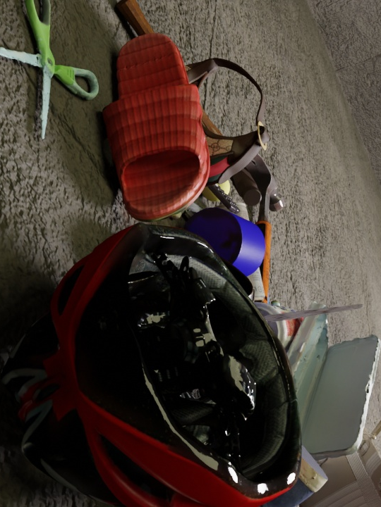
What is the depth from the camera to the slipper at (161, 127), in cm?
67.5
